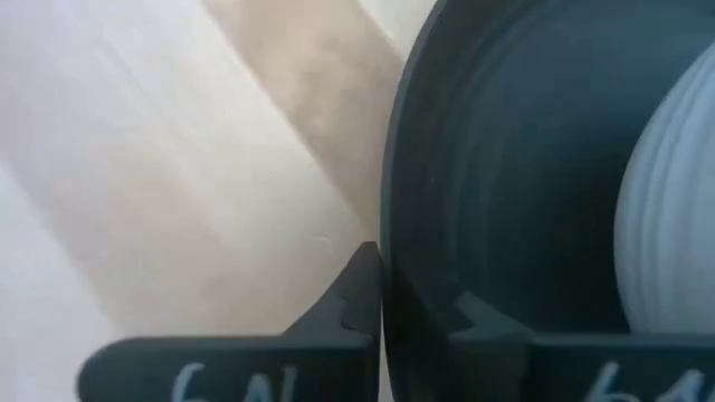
3D distance between the point at (470, 220) and the point at (25, 139)	0.166 metres
the point at (484, 121) camera range	0.125 metres
the point at (454, 134) z-depth	0.125 metres
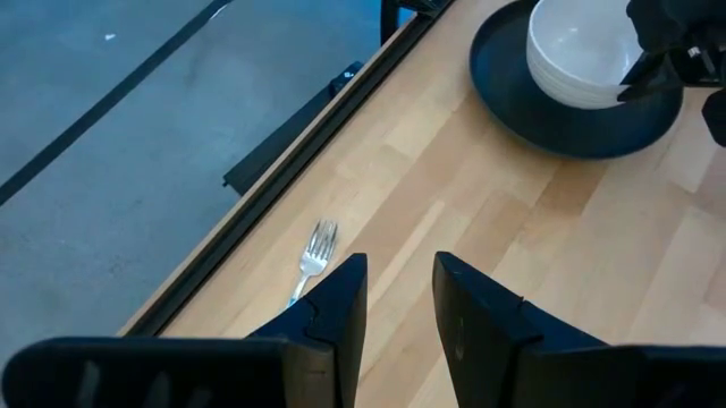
3D distance between the point at (86, 81) and the point at (368, 113)	1.599 metres
the point at (605, 94) camera range	0.363 metres
the point at (377, 297) z-depth	0.382 metres
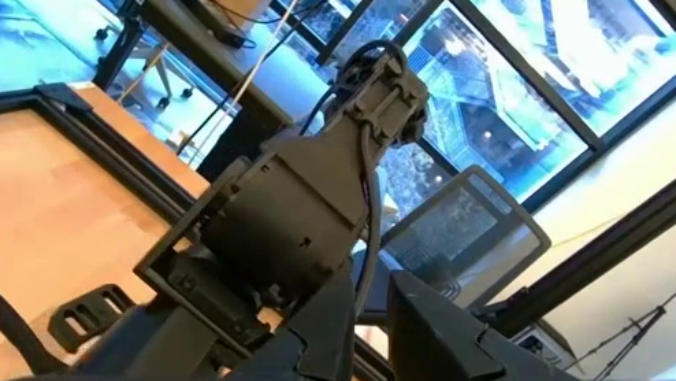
3D distance between the point at (137, 310) and the point at (156, 56)	2.643 metres
the point at (338, 121) camera range	0.265 metres
the point at (273, 181) z-depth	0.211 metres
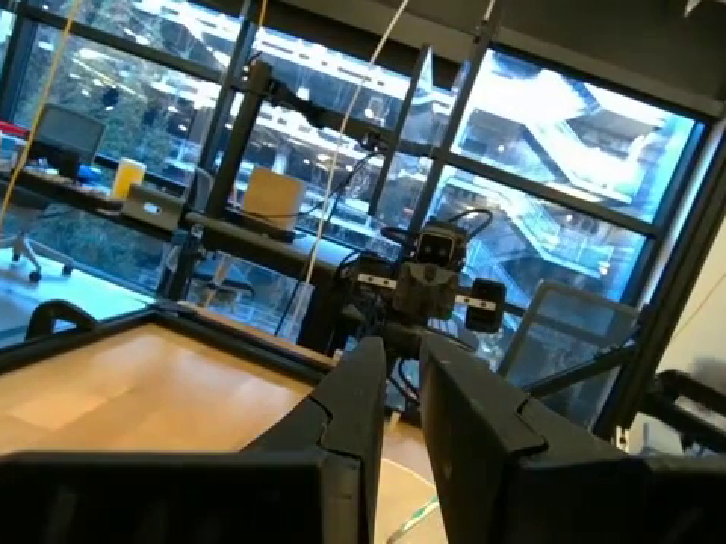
3D distance between the point at (245, 313) and the point at (20, 55)	2.548 metres
the point at (298, 23) camera range	3.353 metres
the point at (676, 176) z-depth	3.311 metres
